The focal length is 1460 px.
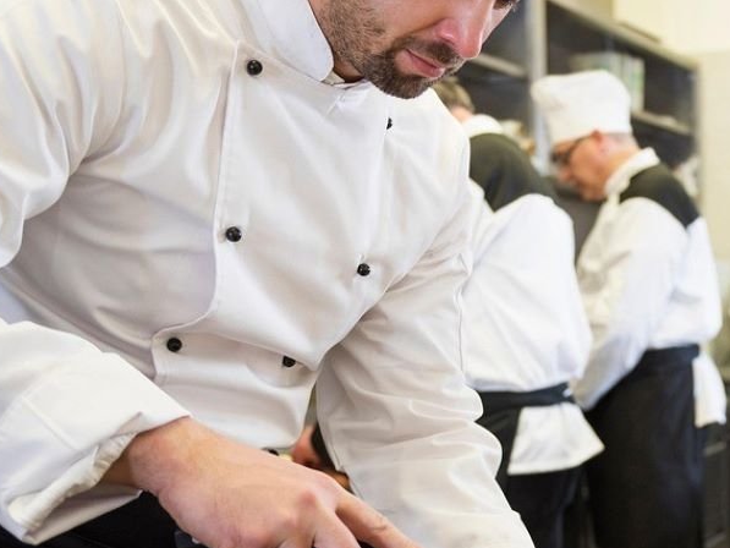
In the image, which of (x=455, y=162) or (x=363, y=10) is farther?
(x=455, y=162)

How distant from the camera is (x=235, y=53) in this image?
145 cm

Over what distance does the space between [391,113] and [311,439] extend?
176 centimetres

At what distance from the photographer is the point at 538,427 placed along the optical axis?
357 cm

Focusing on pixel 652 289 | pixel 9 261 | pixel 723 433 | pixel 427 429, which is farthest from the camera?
pixel 723 433

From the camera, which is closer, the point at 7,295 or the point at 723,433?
the point at 7,295

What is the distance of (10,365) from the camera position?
1.08 meters

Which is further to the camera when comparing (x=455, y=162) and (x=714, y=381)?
(x=714, y=381)

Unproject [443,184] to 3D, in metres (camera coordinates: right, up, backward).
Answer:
(0.09, 0.10, -1.64)

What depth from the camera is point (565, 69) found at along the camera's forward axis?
18.6 ft

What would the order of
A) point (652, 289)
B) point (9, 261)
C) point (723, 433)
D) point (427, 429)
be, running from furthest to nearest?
point (723, 433) → point (652, 289) → point (427, 429) → point (9, 261)

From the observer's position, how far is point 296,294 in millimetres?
1513

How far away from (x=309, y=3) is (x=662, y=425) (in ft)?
10.4

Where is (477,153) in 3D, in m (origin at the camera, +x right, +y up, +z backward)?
(0.27, 0.28, -3.45)

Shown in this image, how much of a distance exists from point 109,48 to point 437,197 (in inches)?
17.4

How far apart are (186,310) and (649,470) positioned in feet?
10.3

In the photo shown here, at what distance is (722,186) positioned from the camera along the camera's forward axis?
6844 millimetres

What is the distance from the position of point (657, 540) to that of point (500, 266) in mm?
1279

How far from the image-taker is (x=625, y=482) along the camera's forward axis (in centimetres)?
435

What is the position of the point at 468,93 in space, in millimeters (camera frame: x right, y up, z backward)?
(353, 610, -4952)

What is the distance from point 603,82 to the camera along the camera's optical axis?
4.49 meters

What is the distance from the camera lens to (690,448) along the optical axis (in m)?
4.42

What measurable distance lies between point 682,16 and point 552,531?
12.2ft
